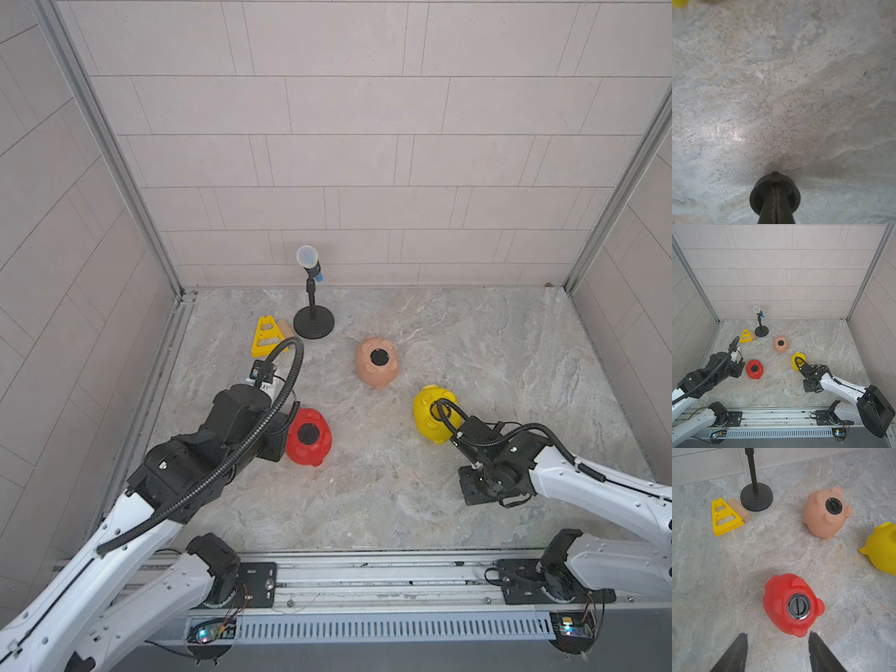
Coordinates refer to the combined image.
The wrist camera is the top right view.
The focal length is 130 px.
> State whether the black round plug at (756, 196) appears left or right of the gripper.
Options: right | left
left
